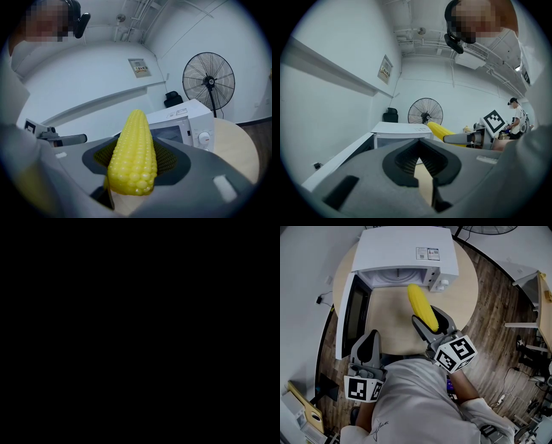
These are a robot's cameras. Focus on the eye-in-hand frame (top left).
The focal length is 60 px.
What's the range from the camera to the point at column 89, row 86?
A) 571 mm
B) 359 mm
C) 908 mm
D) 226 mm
C)

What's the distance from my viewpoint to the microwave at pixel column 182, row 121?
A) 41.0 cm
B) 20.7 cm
B)

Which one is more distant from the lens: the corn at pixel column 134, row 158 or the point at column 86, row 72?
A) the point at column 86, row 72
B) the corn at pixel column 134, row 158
A)

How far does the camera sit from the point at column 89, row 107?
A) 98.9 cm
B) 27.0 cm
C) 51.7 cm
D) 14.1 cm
A)

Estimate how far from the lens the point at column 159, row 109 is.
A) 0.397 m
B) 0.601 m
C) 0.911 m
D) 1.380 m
D)

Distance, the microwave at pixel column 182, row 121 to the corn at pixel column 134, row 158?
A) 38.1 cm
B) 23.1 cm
B)

